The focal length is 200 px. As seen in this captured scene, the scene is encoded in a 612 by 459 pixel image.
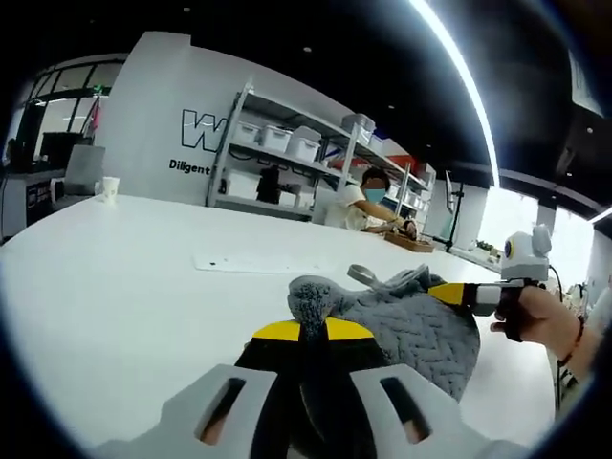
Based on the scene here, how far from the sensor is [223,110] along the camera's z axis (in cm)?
203.0

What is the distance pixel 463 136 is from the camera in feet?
8.557

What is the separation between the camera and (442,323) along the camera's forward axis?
153 millimetres

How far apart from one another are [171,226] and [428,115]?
11.878 feet

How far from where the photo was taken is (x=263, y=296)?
268mm

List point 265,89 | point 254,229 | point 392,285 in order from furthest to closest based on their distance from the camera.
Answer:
point 265,89, point 254,229, point 392,285

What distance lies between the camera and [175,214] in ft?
1.758

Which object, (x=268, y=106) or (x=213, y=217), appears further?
(x=268, y=106)

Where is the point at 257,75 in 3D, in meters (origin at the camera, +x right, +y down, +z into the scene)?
(-0.705, -2.090, 2.069)

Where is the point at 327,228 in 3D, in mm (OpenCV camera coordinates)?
(96, -13, 1113)

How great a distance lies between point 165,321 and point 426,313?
0.264 metres

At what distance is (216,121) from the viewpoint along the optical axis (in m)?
2.036

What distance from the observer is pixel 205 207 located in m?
0.757

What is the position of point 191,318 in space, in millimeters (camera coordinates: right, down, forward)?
(-125, 94, 173)

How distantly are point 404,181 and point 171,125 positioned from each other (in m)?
3.677

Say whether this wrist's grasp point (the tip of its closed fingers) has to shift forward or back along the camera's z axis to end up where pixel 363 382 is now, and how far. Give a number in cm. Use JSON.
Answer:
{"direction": "back", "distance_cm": 7.1}

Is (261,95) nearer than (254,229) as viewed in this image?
No

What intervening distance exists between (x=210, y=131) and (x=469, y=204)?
5701 mm

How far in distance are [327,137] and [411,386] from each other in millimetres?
3025

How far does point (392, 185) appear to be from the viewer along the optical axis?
3.233 metres

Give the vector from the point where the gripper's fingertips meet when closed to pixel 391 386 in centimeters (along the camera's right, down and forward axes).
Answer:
(3.1, 0.5, -7.3)

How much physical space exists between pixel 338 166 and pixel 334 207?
153.9 centimetres

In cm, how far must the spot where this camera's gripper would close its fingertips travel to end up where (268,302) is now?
15.2

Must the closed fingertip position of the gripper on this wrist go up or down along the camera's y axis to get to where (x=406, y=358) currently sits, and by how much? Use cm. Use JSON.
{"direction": "down", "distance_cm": 4.2}

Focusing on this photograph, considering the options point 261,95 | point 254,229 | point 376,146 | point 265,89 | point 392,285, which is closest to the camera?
point 392,285

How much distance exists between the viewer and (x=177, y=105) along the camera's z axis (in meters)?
1.666

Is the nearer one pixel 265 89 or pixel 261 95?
pixel 261 95
